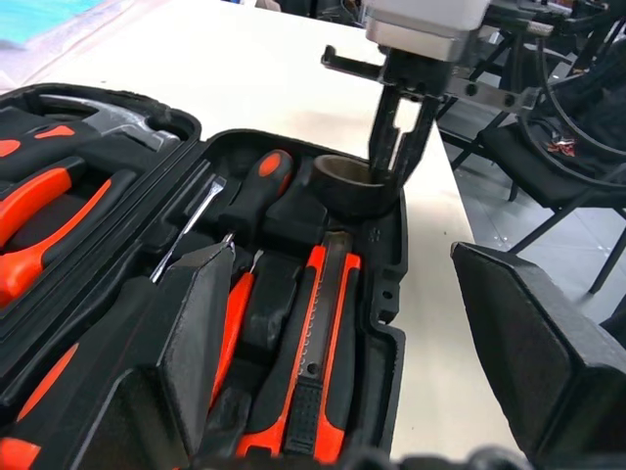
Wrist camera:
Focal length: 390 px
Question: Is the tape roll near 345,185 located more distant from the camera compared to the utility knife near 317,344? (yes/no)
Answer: yes

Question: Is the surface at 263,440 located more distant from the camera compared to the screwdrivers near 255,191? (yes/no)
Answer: no

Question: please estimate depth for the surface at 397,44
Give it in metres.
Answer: around 0.170m

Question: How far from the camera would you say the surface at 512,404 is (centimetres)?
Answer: around 7.3cm

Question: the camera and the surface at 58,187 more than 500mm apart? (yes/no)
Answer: no

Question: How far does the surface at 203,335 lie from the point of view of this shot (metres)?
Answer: around 0.076m

